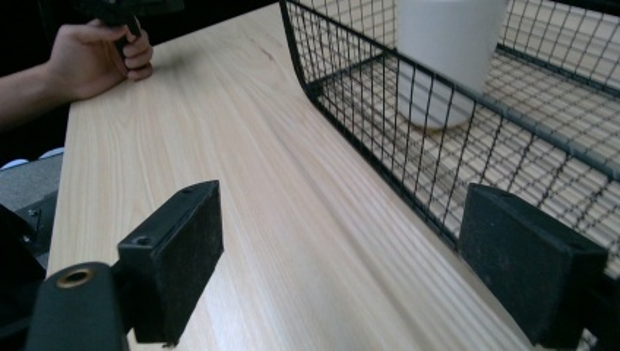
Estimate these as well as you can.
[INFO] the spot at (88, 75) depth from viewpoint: 40.4 cm
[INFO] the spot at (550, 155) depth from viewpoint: 23.4 cm
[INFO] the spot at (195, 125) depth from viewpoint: 34.1 cm
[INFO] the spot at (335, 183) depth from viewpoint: 25.1 cm
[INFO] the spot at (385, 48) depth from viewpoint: 17.3 cm
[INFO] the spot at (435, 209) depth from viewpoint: 21.7 cm
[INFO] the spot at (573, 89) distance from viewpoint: 28.0 cm
